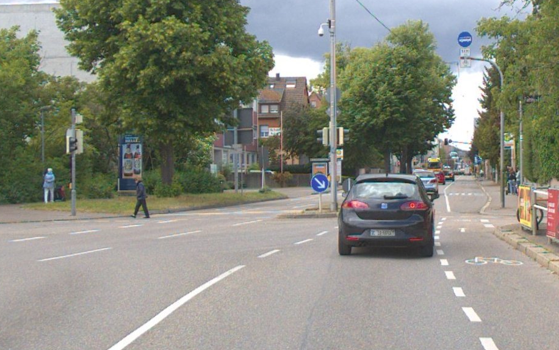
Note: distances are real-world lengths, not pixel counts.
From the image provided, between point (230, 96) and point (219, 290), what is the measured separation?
41.6m

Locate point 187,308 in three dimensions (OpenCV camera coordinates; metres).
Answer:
(-1.01, 1.40, 10.97)

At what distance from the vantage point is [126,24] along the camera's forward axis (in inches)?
1749

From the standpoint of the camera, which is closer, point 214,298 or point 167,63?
point 214,298

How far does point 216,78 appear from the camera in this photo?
4571cm

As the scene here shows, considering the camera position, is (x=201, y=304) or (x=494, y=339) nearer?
(x=494, y=339)

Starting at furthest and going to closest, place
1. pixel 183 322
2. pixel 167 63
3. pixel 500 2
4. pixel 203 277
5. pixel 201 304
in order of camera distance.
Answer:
pixel 167 63 > pixel 500 2 > pixel 203 277 > pixel 201 304 > pixel 183 322

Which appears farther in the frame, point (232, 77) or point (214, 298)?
point (232, 77)

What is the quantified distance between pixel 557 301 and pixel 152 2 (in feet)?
118

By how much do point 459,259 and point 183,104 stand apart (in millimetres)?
31394

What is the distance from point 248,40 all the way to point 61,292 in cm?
3823

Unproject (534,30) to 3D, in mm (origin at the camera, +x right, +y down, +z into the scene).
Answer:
(5825, -3164, 22128)

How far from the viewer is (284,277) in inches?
564

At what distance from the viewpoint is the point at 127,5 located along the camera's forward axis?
4597cm

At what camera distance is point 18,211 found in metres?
38.8

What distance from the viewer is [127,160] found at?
5649 centimetres

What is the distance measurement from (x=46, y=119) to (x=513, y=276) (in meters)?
40.3

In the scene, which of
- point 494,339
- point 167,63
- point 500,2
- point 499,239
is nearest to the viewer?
point 494,339

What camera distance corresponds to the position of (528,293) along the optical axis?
40.6 feet

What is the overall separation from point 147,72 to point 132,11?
313cm

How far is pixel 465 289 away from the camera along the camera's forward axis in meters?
12.8

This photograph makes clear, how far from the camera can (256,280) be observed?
13755 mm

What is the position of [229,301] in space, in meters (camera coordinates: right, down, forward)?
(-0.56, 1.39, 11.48)
